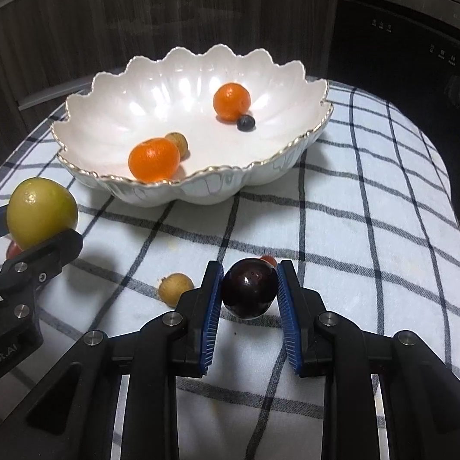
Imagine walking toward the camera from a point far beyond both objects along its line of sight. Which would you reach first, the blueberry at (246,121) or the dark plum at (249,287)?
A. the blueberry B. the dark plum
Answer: A
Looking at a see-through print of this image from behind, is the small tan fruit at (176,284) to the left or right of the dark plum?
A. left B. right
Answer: B
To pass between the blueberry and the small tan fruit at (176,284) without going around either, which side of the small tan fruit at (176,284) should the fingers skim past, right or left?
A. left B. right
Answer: B
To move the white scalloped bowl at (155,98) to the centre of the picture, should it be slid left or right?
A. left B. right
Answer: B
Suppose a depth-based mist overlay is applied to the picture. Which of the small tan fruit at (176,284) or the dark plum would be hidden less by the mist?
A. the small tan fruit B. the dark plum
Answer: B
